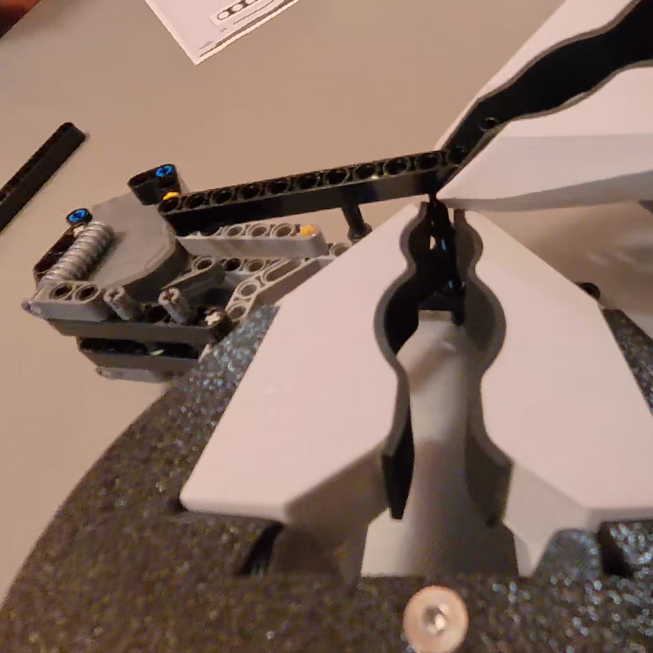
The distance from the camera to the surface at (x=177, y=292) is 0.14 meters.
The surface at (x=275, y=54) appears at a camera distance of 0.25 meters.
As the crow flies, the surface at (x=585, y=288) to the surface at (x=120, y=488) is 0.14 meters.
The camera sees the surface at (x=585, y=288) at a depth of 0.15 meters.
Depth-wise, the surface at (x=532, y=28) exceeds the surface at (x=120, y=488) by 0.12 meters.
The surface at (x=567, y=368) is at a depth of 0.08 meters.
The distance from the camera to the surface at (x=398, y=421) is 0.08 meters.
